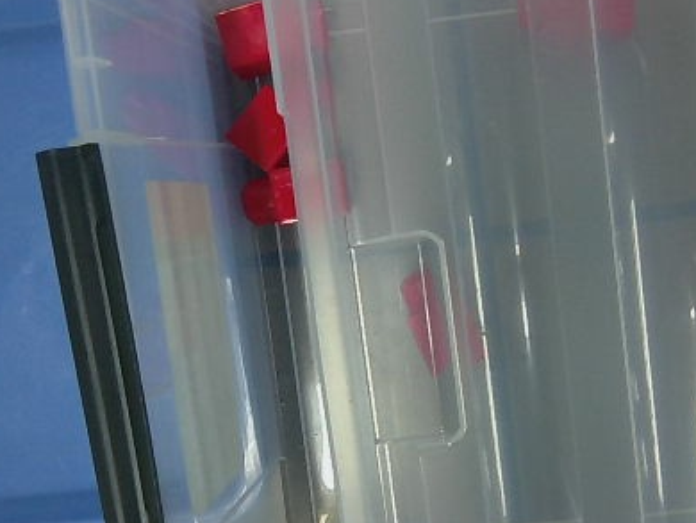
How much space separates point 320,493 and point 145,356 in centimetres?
21.4

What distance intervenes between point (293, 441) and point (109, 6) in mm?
273

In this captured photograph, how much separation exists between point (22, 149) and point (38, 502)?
8.48 inches

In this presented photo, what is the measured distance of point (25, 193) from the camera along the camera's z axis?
503 mm

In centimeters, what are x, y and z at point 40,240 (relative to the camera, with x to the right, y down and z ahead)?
(-18.4, -1.3, 50.5)

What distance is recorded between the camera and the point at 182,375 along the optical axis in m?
0.362

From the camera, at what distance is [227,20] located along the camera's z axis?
0.451 meters

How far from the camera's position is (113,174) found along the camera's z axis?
12.69 inches

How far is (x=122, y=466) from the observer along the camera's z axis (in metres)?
0.327

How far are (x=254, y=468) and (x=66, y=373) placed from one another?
0.459ft

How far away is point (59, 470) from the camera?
514mm

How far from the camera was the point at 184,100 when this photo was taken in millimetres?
410

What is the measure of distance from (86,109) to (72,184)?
3.1 centimetres

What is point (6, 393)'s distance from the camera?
514mm

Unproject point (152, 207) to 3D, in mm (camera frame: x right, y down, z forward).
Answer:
(-82, -22, 353)

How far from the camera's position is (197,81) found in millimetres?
432

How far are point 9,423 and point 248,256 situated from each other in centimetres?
18.7

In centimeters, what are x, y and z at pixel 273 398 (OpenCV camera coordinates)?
(-4.4, 8.2, 49.5)
